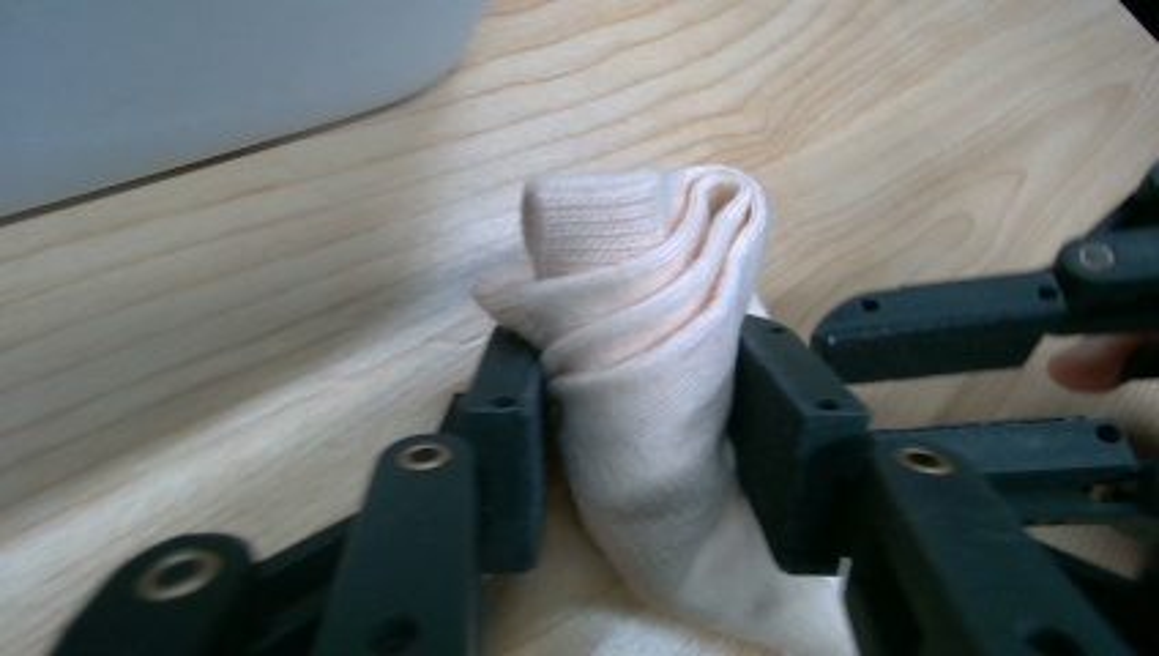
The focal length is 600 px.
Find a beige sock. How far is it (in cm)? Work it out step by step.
Pixel: (624, 299)
Opposite edges: (606, 175), (692, 615)
Size in pixels = √((692 - 606)² + (615 - 175)²) = 448 px
Physical size ≈ 6.5 cm
Depth = focal length × physical size / size in pixels = 600 × 6.5 / 448 = 8.7 cm
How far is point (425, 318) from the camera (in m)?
0.110
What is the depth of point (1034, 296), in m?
0.102
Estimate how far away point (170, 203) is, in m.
0.100
